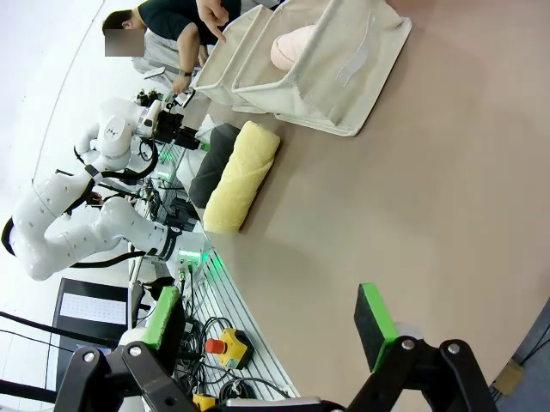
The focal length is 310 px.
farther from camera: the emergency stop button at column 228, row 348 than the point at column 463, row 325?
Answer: Yes
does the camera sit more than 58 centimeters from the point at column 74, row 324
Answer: Yes
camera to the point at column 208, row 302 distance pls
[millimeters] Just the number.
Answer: 972
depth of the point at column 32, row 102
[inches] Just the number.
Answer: 131.0
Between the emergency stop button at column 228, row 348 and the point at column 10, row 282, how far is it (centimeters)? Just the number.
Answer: 427.8
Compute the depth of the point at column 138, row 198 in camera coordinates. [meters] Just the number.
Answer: 2.629
